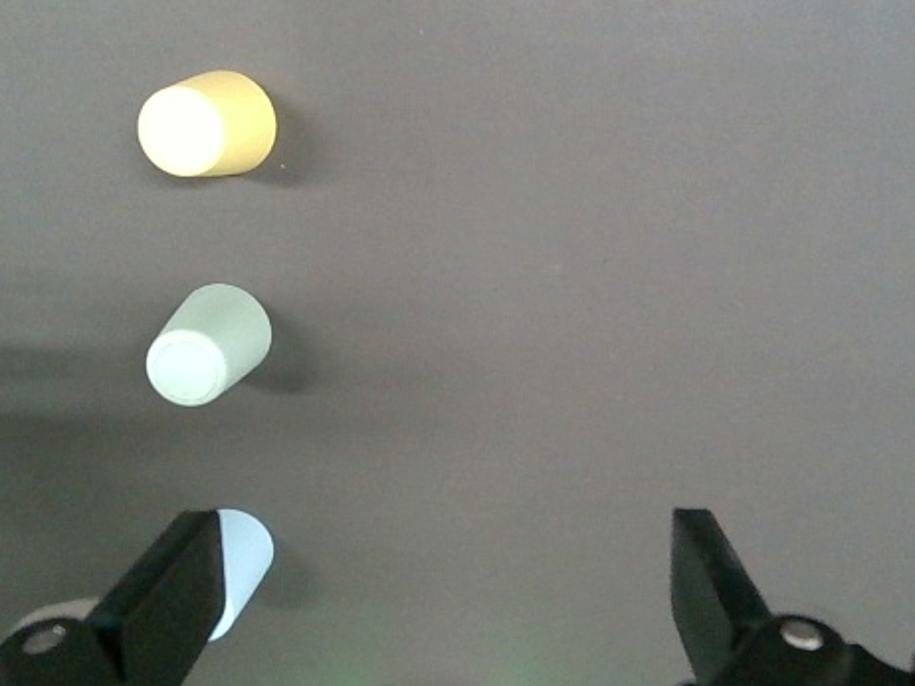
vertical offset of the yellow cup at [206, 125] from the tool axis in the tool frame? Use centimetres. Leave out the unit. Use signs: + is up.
11.1
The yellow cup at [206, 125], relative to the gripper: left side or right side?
left
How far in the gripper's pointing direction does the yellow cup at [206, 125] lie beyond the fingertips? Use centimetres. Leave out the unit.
33.6
